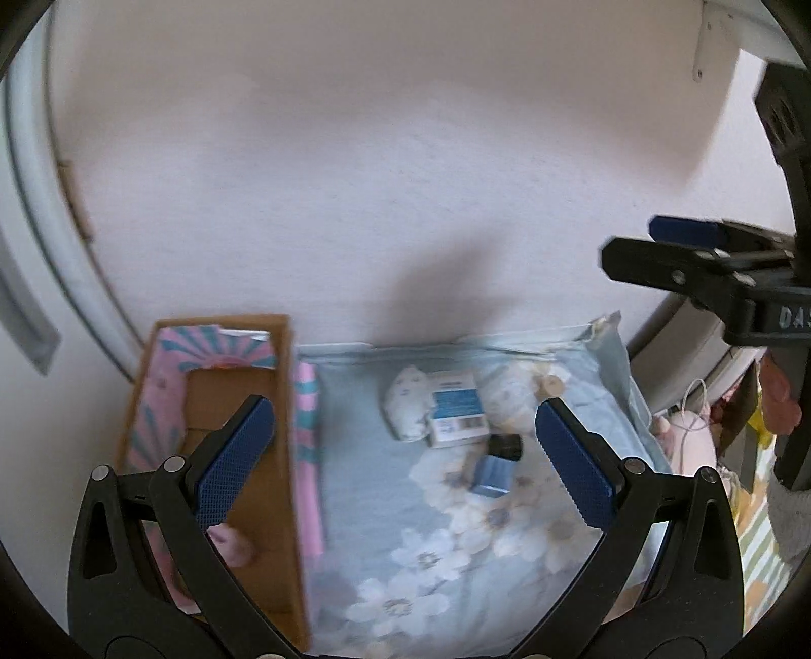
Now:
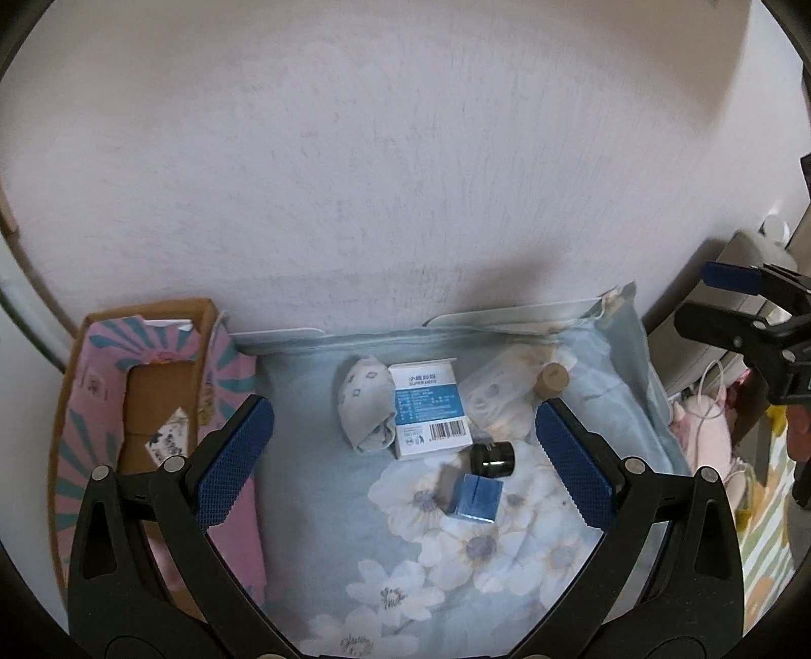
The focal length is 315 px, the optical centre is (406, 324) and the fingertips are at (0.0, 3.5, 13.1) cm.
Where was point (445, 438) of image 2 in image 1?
[469, 429]
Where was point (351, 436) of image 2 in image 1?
[398, 426]
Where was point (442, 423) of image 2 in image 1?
[467, 417]
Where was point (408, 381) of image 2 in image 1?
[440, 386]
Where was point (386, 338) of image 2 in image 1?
[424, 352]
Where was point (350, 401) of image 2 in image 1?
[399, 399]
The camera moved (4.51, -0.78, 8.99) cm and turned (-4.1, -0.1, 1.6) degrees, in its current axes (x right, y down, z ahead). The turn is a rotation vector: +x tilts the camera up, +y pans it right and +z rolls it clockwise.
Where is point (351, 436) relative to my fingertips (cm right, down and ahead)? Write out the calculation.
Same point in image 1: (398, 426)
Lens distortion: too large to triangulate
Depth by eye ≈ 29.2 cm
Right of the camera ≈ -5.4 cm
Down from the camera ≈ 10.9 cm
From the fingertips = (right, down, depth) - fingertips = (-5.4, 10.9, 29.2) - (0.0, 3.5, 13.1) = (-5.4, 7.4, 16.1) cm
Is that point where the fingertips would close? no
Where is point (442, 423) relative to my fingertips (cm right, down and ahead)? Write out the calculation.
Same point in image 1: (467, 417)
Lens distortion: too large to triangulate
Depth by eye ≈ 30.1 cm
Right of the camera ≈ 3.6 cm
Down from the camera ≈ 9.8 cm
From the fingertips = (right, down, depth) - fingertips = (3.6, 9.8, 30.1) - (0.0, 3.5, 13.1) = (3.6, 6.3, 17.0) cm
Is that point where the fingertips would close? no
